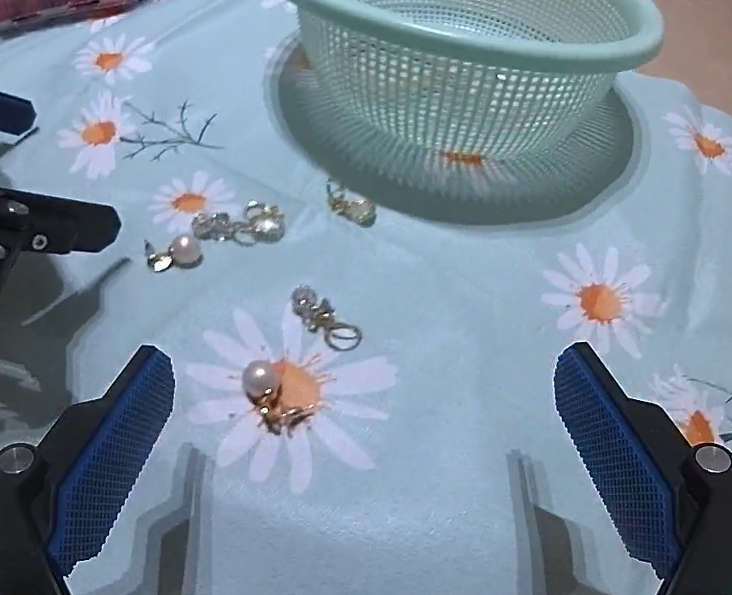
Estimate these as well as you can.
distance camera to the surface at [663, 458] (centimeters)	7.8
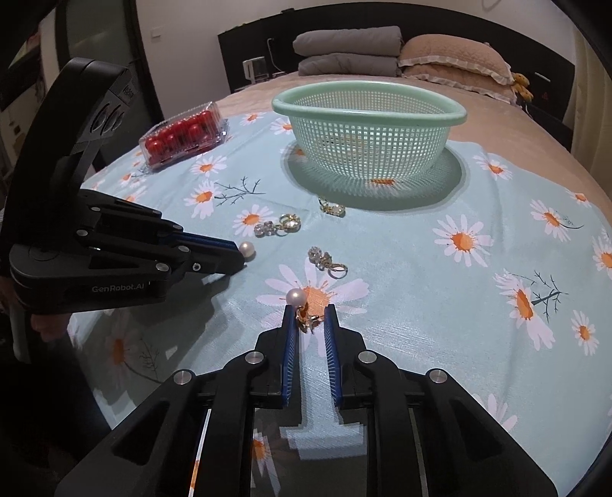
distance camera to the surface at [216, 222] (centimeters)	20.2
